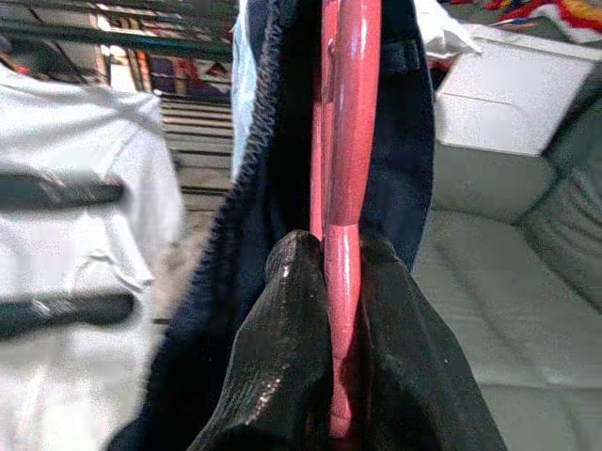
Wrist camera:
Estimate how far from the lens the pink bar at (350, 141) is. Tell me briefly.
Answer:
It's about 63 millimetres away.
What's the 3D distance the pink bar at (350, 141) to the point at (572, 34)? Tell me briefly.
Answer:
1127 millimetres
Of the point at (572, 34) and the point at (337, 201), which one is farther from the camera? Tell me briefly.
Answer:
The point at (572, 34) sits farther back.
From the camera, how far is the point at (146, 128)? Tell me briefly.
Answer:
About 538 millimetres.
